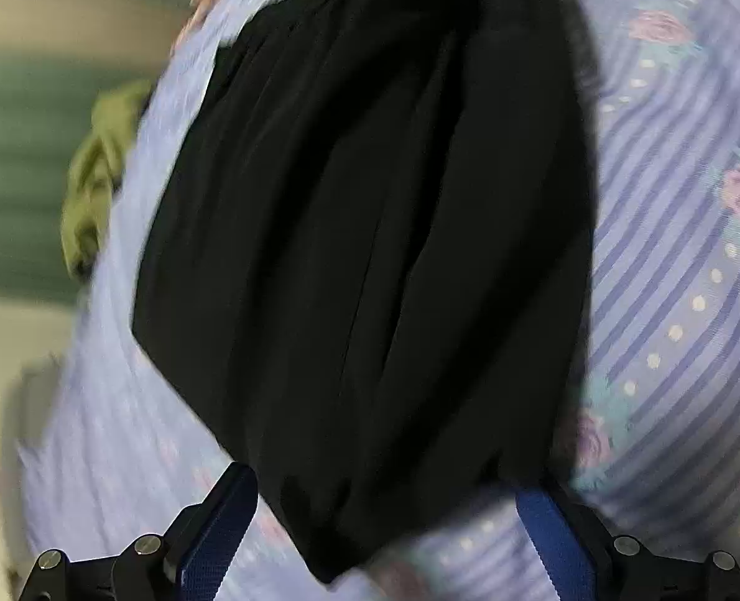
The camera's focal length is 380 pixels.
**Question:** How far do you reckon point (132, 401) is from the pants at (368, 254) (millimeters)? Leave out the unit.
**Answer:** 296

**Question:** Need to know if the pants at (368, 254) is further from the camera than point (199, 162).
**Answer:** No

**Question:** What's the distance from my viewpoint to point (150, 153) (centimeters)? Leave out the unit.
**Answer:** 50

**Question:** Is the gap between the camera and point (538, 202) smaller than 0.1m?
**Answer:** Yes

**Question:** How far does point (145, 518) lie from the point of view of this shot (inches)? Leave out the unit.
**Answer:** 10

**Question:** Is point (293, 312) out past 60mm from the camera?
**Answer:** Yes

